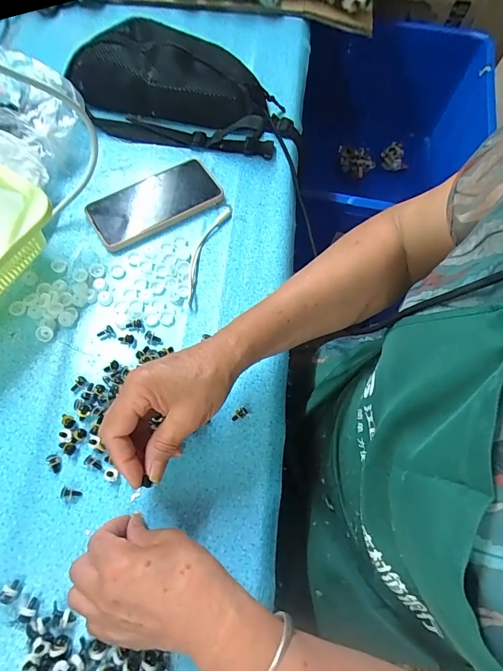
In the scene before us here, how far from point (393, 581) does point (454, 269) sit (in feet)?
0.80

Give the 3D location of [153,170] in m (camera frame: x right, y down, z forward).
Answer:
(-0.129, -0.218, 0.498)

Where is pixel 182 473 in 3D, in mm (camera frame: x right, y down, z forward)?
(-67, 134, 366)

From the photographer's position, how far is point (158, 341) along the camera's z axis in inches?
16.29

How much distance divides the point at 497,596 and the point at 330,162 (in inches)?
44.63

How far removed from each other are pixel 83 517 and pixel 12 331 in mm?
211

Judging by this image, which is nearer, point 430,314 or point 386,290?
point 430,314

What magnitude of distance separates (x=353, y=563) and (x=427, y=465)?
0.26m

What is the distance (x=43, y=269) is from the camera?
0.44 meters

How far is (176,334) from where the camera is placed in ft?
1.37

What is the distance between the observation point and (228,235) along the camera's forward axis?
0.47 m

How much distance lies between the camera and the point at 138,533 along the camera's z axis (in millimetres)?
320

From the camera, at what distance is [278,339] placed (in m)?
0.34

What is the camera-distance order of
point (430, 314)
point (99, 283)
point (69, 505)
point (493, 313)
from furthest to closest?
point (99, 283), point (69, 505), point (430, 314), point (493, 313)

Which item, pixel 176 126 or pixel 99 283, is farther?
pixel 176 126

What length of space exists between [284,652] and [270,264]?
0.36 metres

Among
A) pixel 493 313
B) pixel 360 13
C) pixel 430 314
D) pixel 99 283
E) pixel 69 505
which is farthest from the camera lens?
pixel 360 13

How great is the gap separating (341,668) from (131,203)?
489 mm

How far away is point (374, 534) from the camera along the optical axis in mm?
296

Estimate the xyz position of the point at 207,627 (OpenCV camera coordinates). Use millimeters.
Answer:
(-30, 195, 253)

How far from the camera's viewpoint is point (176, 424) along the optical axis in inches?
11.40

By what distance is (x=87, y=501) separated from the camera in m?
0.35

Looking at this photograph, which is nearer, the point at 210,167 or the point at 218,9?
the point at 210,167
